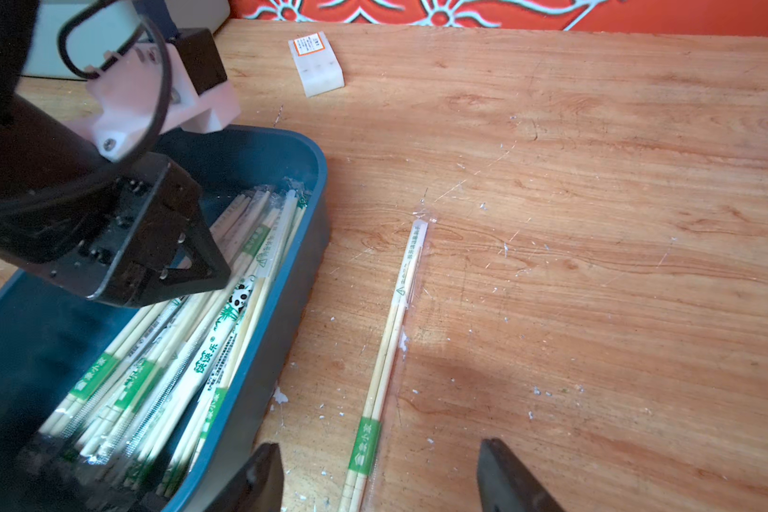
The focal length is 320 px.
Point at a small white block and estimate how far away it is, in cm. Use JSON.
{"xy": [318, 67], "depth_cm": 37.1}
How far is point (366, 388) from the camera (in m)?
0.206
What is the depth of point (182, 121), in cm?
18.0
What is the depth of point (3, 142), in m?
0.123
